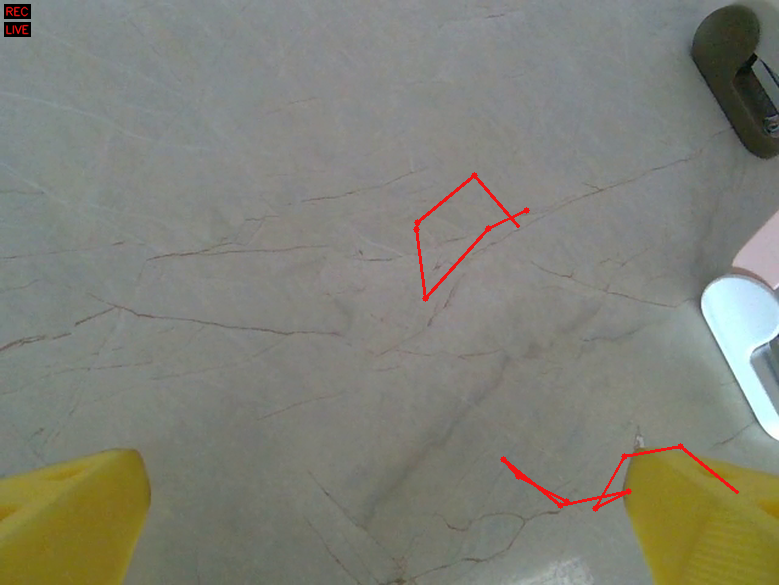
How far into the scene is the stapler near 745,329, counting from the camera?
approximately 0.164 m
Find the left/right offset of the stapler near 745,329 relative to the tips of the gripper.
0.125 m right
